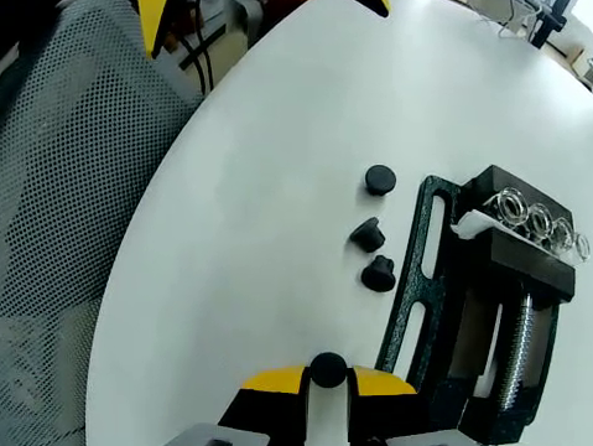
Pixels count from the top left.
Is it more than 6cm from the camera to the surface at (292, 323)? Yes
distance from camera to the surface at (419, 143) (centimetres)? 16.4cm
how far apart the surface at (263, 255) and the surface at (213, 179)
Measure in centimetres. 6.1cm
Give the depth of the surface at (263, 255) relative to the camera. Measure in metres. 0.141m
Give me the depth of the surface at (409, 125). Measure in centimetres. 17.0cm
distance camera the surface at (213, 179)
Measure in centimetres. 16.1cm
